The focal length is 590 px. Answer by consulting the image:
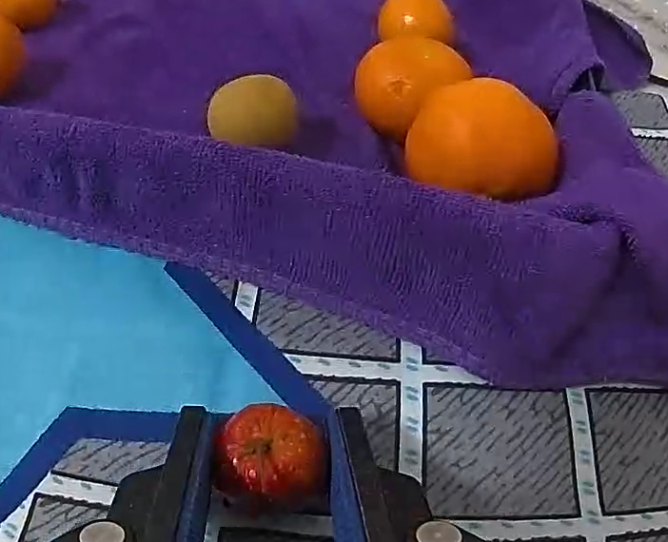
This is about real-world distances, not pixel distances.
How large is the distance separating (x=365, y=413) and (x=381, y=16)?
0.160 meters

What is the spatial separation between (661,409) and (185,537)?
12.1cm

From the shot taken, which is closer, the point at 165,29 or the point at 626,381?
the point at 626,381

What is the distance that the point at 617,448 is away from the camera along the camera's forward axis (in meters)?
0.126

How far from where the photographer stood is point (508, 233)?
12.3 centimetres

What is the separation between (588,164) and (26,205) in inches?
6.25

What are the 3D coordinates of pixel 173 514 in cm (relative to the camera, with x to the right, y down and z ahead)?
(-2.4, 3.7, 8.1)

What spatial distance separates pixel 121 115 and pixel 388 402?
0.137 metres

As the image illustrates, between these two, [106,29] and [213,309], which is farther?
[106,29]

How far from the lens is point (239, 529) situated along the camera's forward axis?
0.364 feet

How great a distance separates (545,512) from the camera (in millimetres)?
116

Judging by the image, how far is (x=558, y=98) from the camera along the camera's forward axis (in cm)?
18.0

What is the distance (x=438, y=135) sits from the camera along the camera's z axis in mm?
150

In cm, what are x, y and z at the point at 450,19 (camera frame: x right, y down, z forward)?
(4.7, -9.8, 21.2)

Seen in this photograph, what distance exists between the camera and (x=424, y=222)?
0.419 ft

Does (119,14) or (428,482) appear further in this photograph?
(119,14)

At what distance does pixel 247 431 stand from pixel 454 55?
13.5cm

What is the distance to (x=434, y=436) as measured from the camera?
0.128m

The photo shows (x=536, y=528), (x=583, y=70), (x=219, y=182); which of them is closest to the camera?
(x=536, y=528)

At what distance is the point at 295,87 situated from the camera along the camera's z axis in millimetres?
206

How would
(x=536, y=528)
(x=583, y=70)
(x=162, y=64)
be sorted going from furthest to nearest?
(x=162, y=64) → (x=583, y=70) → (x=536, y=528)

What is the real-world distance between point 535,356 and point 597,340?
0.68 inches

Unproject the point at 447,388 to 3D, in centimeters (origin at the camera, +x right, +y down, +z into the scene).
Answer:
(2.7, 2.8, 13.6)
